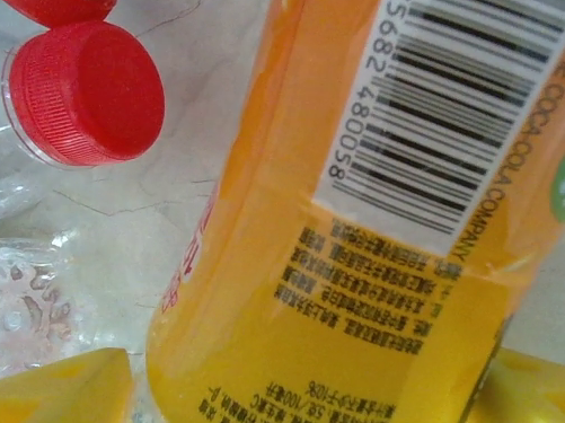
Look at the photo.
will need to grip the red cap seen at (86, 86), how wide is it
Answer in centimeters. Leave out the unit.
3.1
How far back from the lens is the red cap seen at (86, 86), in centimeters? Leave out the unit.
9.2
